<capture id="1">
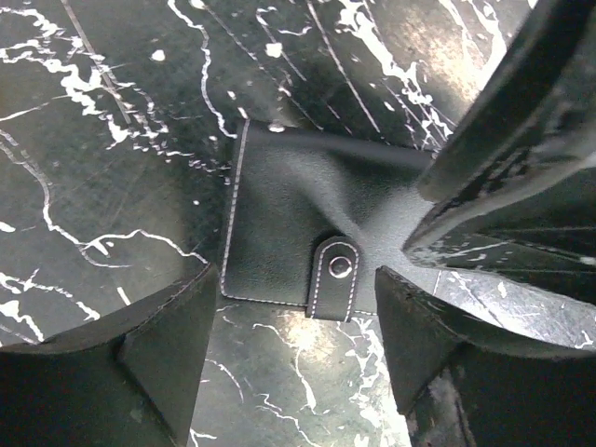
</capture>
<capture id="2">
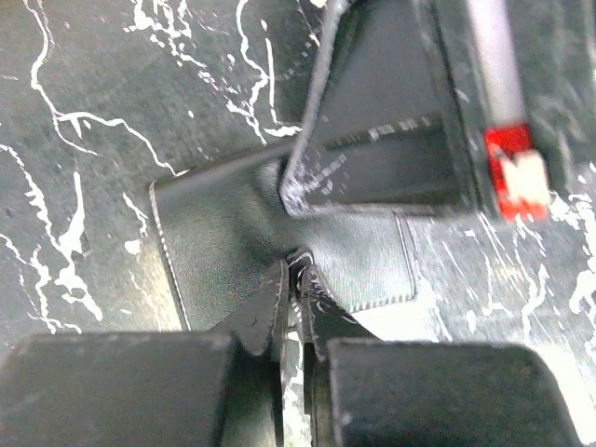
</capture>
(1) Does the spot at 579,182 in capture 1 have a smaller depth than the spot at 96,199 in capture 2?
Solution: yes
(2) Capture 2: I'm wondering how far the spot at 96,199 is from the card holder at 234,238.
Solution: 6.2cm
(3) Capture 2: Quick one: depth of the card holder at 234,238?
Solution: 15.7cm
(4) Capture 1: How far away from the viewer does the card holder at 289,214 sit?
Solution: 15.6cm
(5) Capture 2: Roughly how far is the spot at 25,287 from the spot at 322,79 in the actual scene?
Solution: 15.4cm
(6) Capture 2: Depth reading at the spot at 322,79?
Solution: 10.4cm
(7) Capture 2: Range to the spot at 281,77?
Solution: 16.0cm
